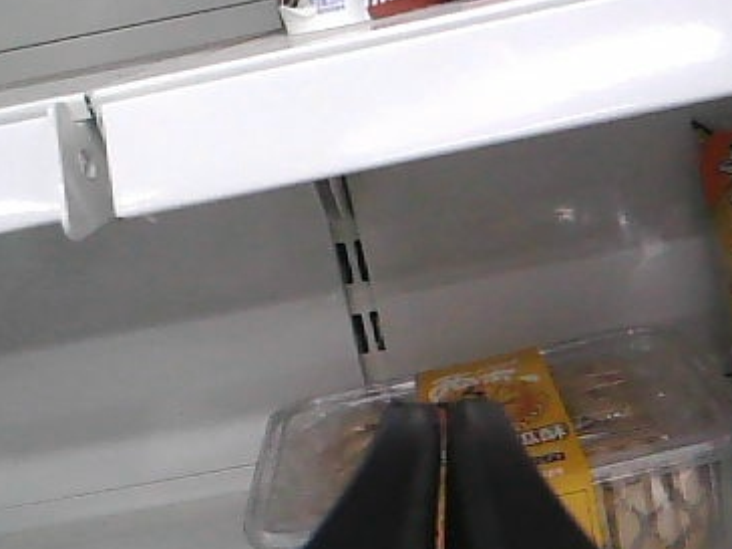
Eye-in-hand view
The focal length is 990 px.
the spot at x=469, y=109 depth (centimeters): 22
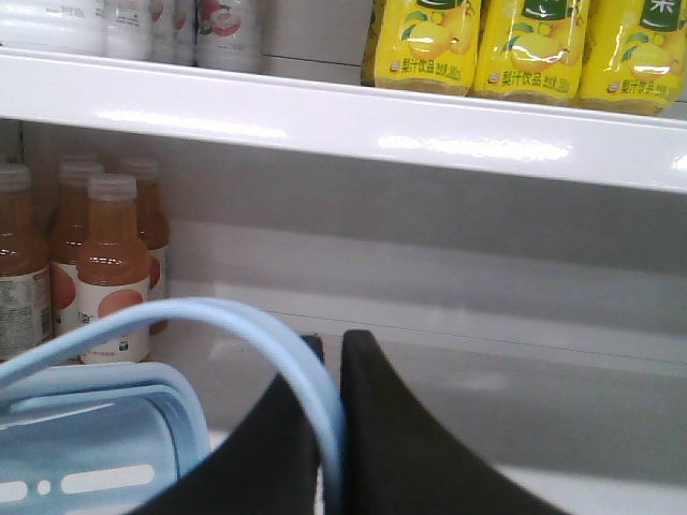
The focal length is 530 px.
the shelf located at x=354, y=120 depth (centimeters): 25
